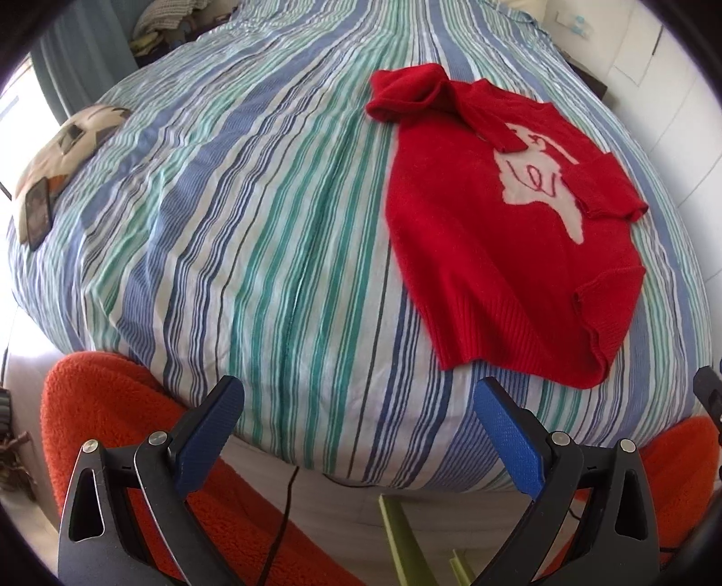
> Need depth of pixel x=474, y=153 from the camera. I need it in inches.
approximately 10 in
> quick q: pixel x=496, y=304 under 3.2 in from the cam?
nope
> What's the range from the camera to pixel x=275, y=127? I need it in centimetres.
approximately 29 cm
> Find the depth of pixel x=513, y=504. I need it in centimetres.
approximately 51 cm
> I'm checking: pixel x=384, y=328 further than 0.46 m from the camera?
nope
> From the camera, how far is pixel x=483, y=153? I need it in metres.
approximately 0.27 m
